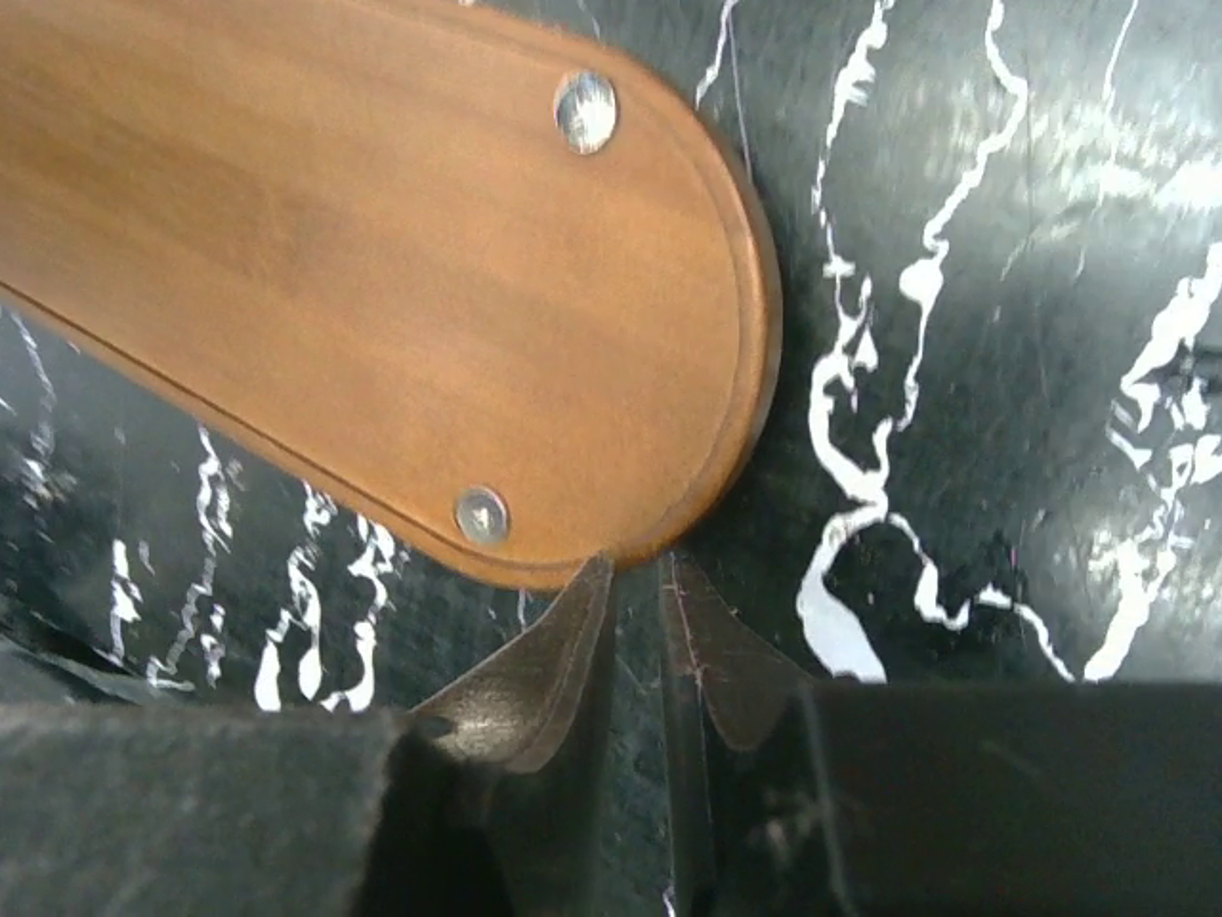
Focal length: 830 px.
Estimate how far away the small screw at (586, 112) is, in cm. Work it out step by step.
Physical size ≈ 1.3 cm
Opposite edges: (586, 71), (586, 153)
Size in pixels = 153 − 71 = 82 px
Depth = focal length × physical size ÷ size in pixels = 830 × 1.3 ÷ 82 = 13.2 cm
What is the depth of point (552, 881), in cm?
7.3
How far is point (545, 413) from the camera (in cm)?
15.2
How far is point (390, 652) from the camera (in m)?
0.218
